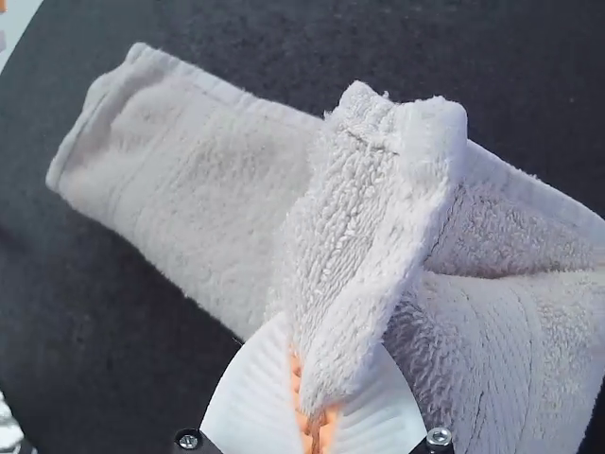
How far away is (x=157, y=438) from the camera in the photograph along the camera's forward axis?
0.248 m

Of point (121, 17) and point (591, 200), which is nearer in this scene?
point (591, 200)

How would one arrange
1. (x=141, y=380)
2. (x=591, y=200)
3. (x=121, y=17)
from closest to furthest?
(x=591, y=200) < (x=141, y=380) < (x=121, y=17)

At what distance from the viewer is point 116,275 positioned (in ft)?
0.936

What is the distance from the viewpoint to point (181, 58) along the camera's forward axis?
0.301 metres

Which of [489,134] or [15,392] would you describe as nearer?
[489,134]

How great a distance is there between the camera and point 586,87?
0.189 metres

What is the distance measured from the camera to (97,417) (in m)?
0.271

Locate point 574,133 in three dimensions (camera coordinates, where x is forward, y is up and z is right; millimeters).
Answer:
(188, 44, 111)

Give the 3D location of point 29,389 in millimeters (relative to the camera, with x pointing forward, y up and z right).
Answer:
(309, -109, -202)

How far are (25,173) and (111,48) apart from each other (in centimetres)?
12.4

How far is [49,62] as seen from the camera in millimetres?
391

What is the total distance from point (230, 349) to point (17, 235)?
0.230 metres

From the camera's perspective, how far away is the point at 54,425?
0.289 m

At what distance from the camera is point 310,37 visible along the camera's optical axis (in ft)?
0.855

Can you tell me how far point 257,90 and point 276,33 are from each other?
0.123 feet

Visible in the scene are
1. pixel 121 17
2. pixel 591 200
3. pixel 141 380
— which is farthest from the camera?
pixel 121 17

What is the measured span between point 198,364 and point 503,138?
0.581ft

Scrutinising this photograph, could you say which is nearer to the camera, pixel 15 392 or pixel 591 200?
pixel 591 200

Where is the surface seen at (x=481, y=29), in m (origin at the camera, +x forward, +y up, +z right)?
(0.217, 0.100, 0.082)

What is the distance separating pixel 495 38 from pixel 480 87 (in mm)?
29

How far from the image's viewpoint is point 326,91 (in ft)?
0.813

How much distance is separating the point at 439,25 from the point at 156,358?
223 mm
